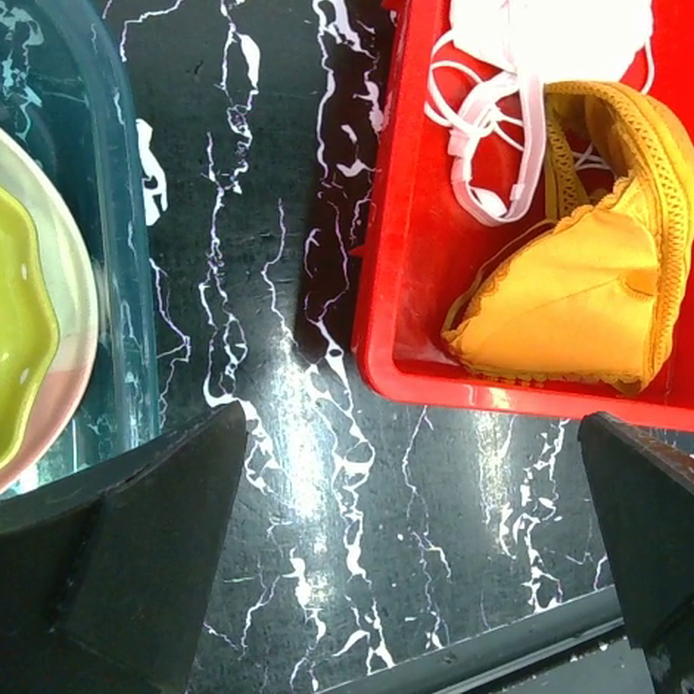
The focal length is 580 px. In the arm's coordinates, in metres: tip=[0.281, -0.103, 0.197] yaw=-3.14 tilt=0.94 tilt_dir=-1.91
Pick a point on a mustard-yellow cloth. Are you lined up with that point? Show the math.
Mustard-yellow cloth: pixel (579, 304)
Going straight down, the gripper lands at: (274, 378)
Gap right in the picture ≈ 0.178 m
Gap up in the picture ≈ 0.047 m
Picture right, in the arm's axes = (cos(yaw), sin(yaw)) = (cos(-3.14), sin(-3.14)) = (-1.000, -0.002)
Picture up, in the arm's axes = (-sin(yaw), cos(yaw)) = (0.002, -1.000)
Move = gap right · picture right + gap up · picture up = 0.178 · (-1.000, -0.002) + 0.047 · (0.002, -1.000) = (-0.178, -0.047) m
Goal = tip + move = (0.281, -0.103) + (-0.178, -0.047) = (0.103, -0.150) m
Length of the move = √((-0.178)² + (-0.047)²) = 0.184 m
Lined up (within 0.02 m)? 0.184 ≥ 0.02, so no
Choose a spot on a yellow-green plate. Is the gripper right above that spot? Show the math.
Yellow-green plate: pixel (3, 326)
Going straight down, the gripper lands at: (274, 378)
Gap right in the picture ≈ -0.121 m
Gap up in the picture ≈ 0.024 m
Picture right, in the arm's axes = (cos(yaw), sin(yaw)) = (cos(-3.14), sin(-3.14)) = (-1.000, -0.002)
Picture up, in the arm's axes = (-sin(yaw), cos(yaw)) = (0.002, -1.000)
Move = gap right · picture right + gap up · picture up = -0.121 · (-1.000, -0.002) + 0.024 · (0.002, -1.000) = (0.121, -0.024) m
Goal = tip + move = (0.281, -0.103) + (0.121, -0.024) = (0.402, -0.127) m
Length of the move = √(0.121² + (-0.024)²) = 0.123 m
Lined up (within 0.02 m)? 0.123 ≥ 0.02, so no
